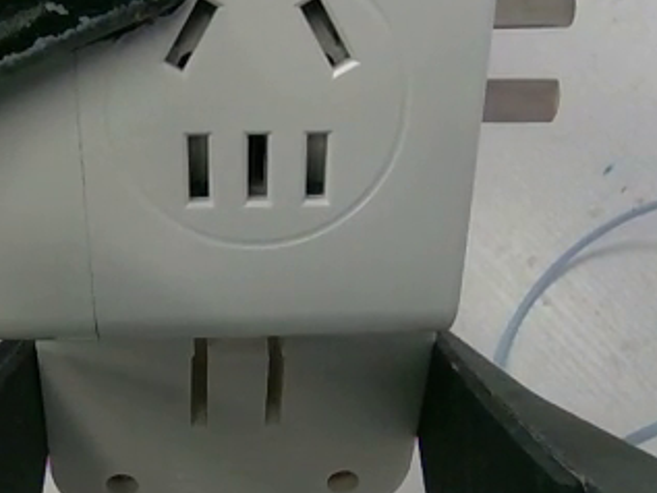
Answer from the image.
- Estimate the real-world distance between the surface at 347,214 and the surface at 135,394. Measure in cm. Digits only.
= 5.1
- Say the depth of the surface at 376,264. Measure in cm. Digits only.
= 10.5
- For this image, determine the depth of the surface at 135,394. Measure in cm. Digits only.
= 12.8
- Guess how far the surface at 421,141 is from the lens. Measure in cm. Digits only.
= 9.9
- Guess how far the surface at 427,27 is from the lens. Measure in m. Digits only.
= 0.094
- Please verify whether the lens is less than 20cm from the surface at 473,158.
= yes
